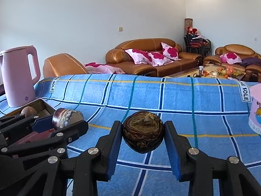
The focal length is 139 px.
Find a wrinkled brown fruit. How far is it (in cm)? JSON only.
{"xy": [143, 131], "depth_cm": 10.7}
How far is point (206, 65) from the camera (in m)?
2.104
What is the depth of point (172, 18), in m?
3.558
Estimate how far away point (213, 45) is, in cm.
358.0
